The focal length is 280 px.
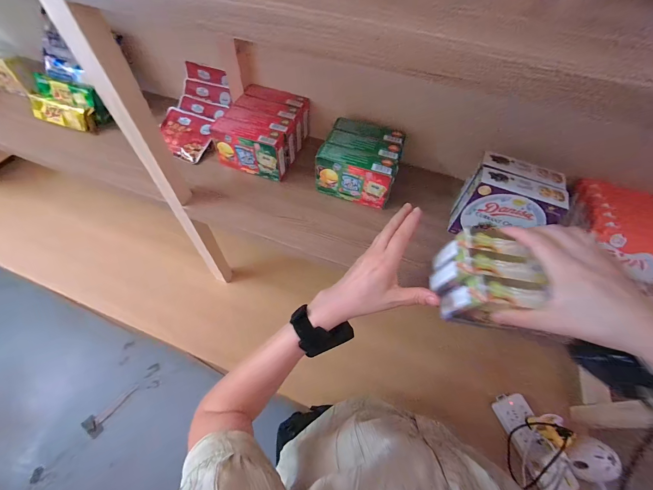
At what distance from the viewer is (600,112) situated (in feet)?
1.700

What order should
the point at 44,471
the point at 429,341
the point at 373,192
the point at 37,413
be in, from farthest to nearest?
the point at 37,413 > the point at 44,471 > the point at 429,341 > the point at 373,192

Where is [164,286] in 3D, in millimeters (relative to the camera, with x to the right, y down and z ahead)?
(-468, 120, 818)

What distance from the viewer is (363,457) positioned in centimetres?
28.0

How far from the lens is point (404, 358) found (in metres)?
0.727

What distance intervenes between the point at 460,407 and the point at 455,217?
1.580 ft

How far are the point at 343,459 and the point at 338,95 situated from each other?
0.657 meters

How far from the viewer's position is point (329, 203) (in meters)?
0.562

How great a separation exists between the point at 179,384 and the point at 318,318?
57.87 inches

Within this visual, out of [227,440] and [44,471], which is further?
[44,471]

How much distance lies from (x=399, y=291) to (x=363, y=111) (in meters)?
0.471

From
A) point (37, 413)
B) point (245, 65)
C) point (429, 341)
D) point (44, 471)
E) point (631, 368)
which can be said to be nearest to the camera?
point (631, 368)

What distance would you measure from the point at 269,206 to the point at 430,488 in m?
0.458

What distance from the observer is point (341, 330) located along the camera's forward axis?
39.0cm

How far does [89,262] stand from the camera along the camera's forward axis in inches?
34.67

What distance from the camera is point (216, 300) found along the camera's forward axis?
30.86 inches

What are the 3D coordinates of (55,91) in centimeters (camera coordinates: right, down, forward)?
(-61.4, -34.8, 64.0)

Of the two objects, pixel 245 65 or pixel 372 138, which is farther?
pixel 245 65

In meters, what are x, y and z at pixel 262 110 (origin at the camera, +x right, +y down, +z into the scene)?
(-0.126, -0.264, 0.556)

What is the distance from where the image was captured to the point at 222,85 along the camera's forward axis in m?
0.650

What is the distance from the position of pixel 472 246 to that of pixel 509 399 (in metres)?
0.572

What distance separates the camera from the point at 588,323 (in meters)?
0.259
